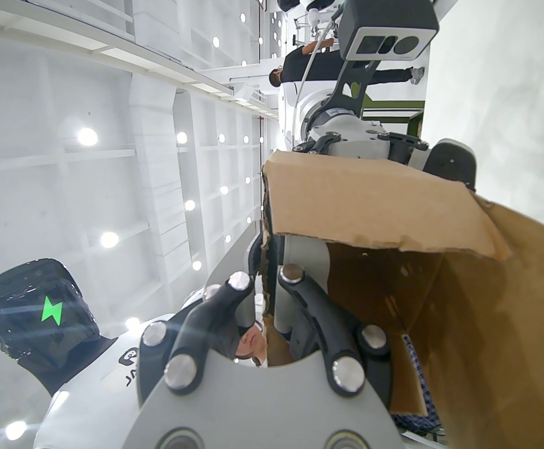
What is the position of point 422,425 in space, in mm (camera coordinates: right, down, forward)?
(464, 625, 620)

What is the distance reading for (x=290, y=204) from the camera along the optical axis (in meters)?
0.07

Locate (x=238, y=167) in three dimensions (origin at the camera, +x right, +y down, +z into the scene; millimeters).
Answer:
(-956, -1664, 6343)

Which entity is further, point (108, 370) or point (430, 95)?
point (430, 95)

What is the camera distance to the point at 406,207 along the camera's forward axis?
0.241ft

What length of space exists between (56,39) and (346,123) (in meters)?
4.67

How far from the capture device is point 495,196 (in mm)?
267

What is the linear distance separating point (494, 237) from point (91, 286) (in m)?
4.80

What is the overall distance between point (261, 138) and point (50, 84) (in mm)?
5034

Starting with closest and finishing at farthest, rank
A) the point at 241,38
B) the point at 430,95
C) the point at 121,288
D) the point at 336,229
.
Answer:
the point at 336,229 < the point at 430,95 < the point at 121,288 < the point at 241,38

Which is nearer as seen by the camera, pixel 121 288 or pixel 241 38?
pixel 121 288

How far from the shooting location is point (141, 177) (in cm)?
415.9

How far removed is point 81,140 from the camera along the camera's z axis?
336.8cm

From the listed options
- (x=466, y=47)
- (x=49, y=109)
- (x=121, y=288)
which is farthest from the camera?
(x=121, y=288)

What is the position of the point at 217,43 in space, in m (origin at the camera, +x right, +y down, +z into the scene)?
(-1.201, -3.977, 4.569)

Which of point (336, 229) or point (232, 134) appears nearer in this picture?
point (336, 229)

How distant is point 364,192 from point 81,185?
4.59 metres

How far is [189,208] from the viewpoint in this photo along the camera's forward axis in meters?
5.04

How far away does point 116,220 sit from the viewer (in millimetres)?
3906

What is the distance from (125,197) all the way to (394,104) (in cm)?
452.5

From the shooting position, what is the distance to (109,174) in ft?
12.29

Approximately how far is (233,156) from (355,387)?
648.0 centimetres

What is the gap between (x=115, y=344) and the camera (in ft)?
1.26
